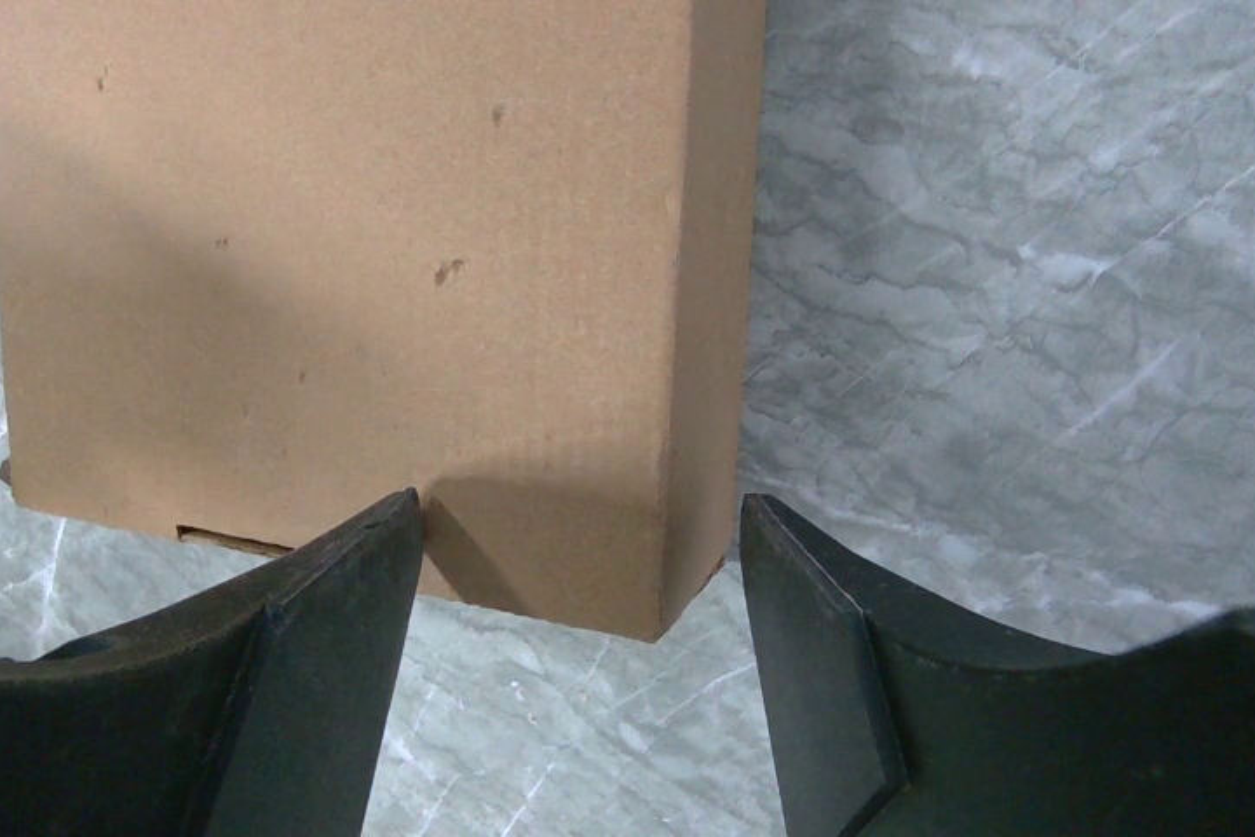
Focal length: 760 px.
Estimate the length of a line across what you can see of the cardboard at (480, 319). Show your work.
True size ≈ 18.5 cm
Endpoints: (2, 319), (745, 319)
Size in the image = 745 − 2 = 743 px
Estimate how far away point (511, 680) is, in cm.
22.4
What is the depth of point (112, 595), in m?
0.286
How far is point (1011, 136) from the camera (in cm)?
15.9
